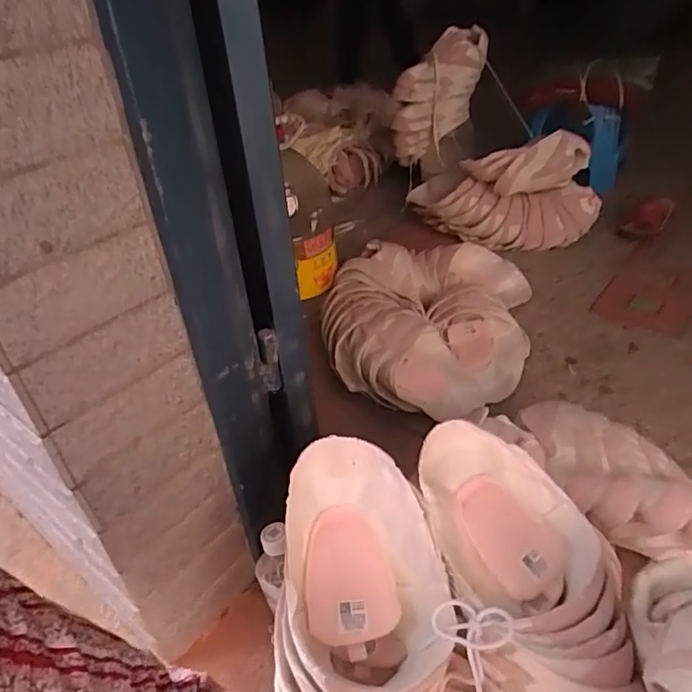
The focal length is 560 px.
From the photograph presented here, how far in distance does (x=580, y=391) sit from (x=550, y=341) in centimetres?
16.5

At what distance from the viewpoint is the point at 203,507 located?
611 millimetres

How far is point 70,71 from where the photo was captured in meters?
0.376

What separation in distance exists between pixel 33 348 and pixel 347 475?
0.287 m

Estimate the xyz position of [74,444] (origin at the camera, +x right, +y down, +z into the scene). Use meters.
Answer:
(-0.229, 0.083, 0.473)

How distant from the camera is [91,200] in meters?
0.412

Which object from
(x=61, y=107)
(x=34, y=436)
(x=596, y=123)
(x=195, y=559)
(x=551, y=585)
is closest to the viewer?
(x=61, y=107)

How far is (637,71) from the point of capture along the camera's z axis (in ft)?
5.620

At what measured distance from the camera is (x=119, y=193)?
0.426 m

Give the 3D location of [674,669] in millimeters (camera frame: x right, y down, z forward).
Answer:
(218, 214, 373)

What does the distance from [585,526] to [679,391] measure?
1.960 ft

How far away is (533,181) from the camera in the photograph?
138.1cm

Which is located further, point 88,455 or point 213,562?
point 213,562

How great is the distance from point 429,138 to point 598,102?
59.6 cm

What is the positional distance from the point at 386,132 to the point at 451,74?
22.07 inches

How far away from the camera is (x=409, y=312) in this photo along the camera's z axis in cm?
107.1

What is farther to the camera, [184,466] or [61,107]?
[184,466]

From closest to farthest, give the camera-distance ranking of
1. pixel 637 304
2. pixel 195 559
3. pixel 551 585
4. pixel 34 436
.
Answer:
pixel 34 436 < pixel 551 585 < pixel 195 559 < pixel 637 304

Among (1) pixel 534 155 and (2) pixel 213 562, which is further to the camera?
(1) pixel 534 155

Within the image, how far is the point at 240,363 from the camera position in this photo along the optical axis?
0.560 metres

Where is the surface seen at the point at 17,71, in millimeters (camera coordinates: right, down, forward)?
(-206, -172, 352)

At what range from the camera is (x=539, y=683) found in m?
0.454

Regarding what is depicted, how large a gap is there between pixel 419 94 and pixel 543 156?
37.4cm
